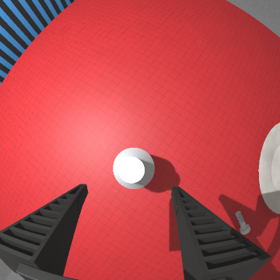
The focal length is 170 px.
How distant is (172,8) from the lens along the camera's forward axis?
0.35 metres

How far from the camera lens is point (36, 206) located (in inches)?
11.93

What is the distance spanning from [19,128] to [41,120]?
71 millimetres

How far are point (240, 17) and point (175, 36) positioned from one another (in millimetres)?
250

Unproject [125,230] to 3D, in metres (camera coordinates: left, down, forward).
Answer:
(0.030, 0.176, 0.293)

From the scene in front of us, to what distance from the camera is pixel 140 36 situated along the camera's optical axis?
34.2 centimetres

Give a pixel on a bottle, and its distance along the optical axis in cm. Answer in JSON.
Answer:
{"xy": [134, 168], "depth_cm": 18.7}

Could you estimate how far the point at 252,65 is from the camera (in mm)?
326

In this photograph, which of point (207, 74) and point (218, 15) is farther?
point (218, 15)

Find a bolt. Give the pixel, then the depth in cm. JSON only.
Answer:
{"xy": [243, 227], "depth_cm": 26.7}

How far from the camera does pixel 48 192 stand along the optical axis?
0.31 metres

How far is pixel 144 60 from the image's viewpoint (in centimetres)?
33.3

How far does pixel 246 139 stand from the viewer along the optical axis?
30.5cm

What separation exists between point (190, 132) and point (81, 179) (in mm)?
229

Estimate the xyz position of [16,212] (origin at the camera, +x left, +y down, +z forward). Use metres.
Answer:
(0.301, 0.176, 0.302)

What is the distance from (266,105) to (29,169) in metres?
0.57

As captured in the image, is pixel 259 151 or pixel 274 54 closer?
pixel 259 151

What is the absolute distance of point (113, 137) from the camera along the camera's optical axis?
31.5cm
